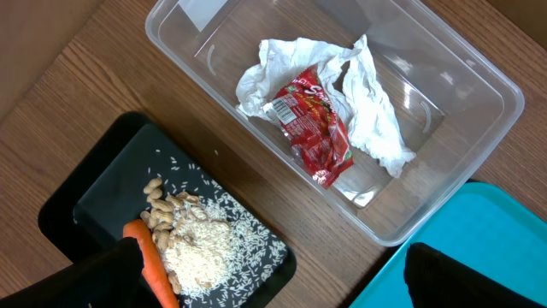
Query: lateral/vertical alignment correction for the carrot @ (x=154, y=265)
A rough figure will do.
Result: Left 0.15 meters, down 0.20 meters.
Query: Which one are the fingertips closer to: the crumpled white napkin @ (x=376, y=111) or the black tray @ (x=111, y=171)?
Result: The crumpled white napkin.
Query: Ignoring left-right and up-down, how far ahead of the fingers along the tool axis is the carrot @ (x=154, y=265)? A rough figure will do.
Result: 0.17 meters.
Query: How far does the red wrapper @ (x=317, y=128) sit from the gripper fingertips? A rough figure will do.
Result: 0.23 meters.
